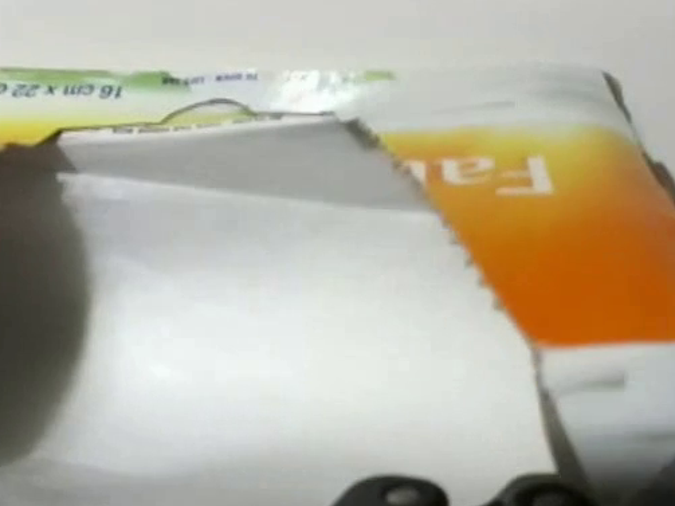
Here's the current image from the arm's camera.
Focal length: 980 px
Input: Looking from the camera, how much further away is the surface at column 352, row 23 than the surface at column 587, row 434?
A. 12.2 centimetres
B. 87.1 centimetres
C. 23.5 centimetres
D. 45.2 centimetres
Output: A.
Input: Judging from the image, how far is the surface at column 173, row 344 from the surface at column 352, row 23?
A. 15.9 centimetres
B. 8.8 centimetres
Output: B.
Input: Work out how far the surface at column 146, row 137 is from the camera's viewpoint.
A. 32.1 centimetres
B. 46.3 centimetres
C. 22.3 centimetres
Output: C.
